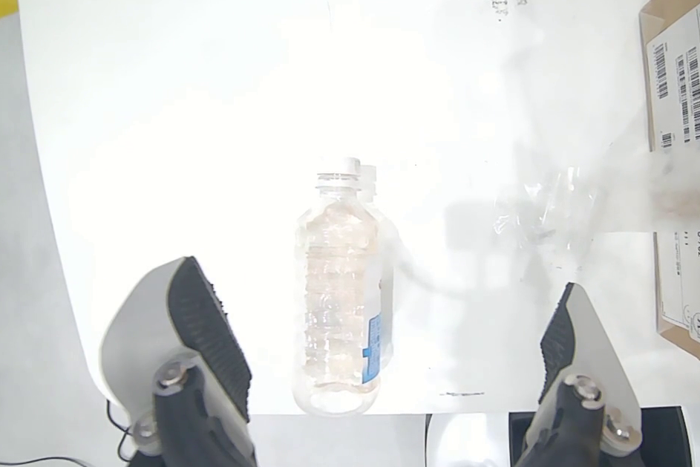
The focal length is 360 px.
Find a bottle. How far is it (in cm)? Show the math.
Pixel: (335, 240)
Edge pixels: (336, 414), (341, 161)
Span in the image = sqrt((341 - 336)**2 + (414 - 161)**2) = 253 px
Real span ~ 17.3 cm
Depth = focal length * real span / span in the image = 360 * 17.3 / 253 = 24.6 cm
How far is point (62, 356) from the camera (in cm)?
110.4
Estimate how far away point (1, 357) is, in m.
1.134
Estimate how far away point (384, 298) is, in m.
0.292
